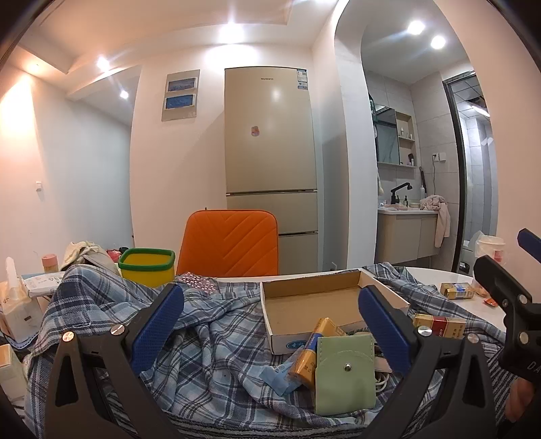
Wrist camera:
Seen from the camera, of point column 311, row 130 and point column 162, row 266 the further one is point column 311, row 130.
Measured from the camera, point column 315, row 245 is 123.3cm away.
Point column 258, row 287 sits deeper in the scene than point column 300, row 396, by 30.5cm.
Between point column 137, row 99 and point column 315, row 245, the distance is 200.7cm.
